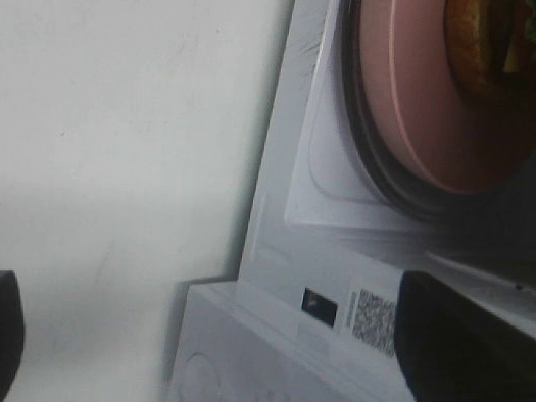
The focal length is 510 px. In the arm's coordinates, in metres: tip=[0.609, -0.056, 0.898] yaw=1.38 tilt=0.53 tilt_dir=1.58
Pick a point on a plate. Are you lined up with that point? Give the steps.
Plate: pixel (413, 72)
Spot straight below the gripper: (43, 166)
Offset right in the image ~ 0.189 m
Offset up in the image ~ 0.045 m
Image right, in the arm's axes = (cos(yaw), sin(yaw)) = (cos(1.38), sin(1.38)) = (0.190, 0.982)
Image up, in the arm's axes = (-sin(yaw), cos(yaw)) = (-0.982, 0.190)
Move = offset right * image right + offset up * image up = 0.189 * (0.190, 0.982) + 0.045 * (-0.982, 0.190) = (-0.008, 0.194) m
Target = tip + move = (0.609, -0.056) + (-0.008, 0.194) = (0.601, 0.138) m
Distance to move = sqrt((-0.008)**2 + 0.194**2) = 0.194 m
Lined up (within 0.02 m)? 0.194 >= 0.02, so no
